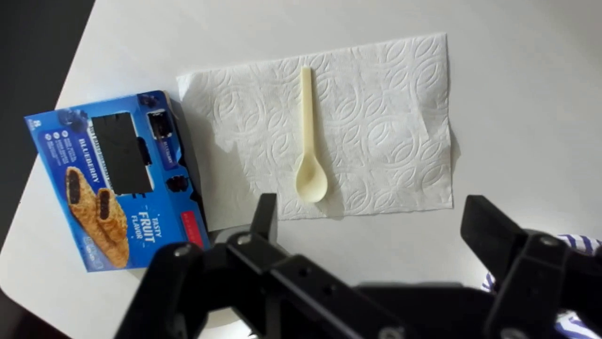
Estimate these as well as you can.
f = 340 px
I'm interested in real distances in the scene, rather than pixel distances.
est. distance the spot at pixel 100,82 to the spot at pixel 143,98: 89 millimeters
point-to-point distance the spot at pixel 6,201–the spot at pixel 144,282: 935 millimeters
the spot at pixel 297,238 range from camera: 414 millimeters
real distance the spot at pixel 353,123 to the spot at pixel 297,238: 154 millimeters
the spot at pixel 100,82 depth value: 396 millimeters
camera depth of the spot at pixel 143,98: 348 millimeters
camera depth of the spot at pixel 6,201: 783 millimeters
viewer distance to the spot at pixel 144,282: 94 millimeters
